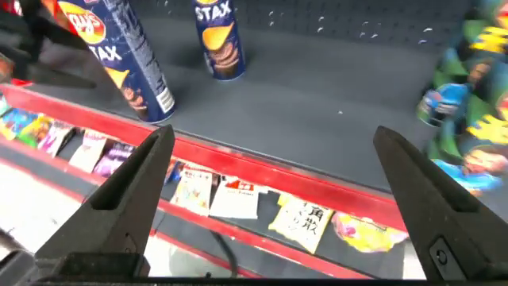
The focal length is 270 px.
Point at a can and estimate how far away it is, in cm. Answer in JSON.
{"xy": [103, 19], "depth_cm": 28.1}
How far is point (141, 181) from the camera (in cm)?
9.2
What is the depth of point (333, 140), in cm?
35.8
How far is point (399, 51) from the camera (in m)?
0.46
